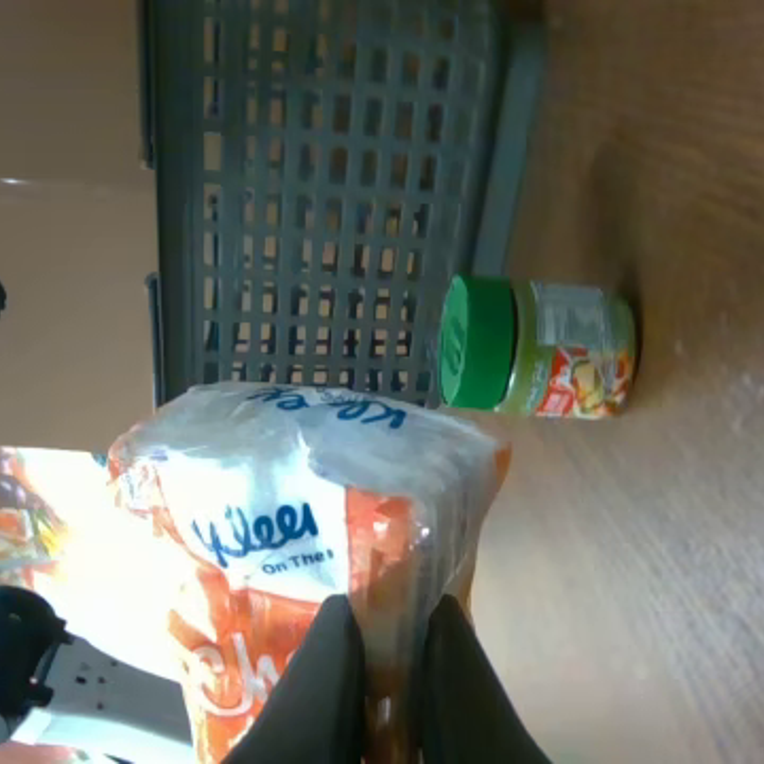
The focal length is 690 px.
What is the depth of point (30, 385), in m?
1.015
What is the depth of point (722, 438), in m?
0.253
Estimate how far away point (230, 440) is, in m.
0.097
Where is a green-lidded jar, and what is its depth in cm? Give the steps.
Location: (540, 338)
Endpoints: (440, 340), (634, 357)
Size in pixels = √((634 - 440)² + (357 - 340)²) = 195 px
Real size ≈ 9.5 cm
Depth = focal length × real size / size in pixels = 690 × 9.5 / 195 = 33.6 cm
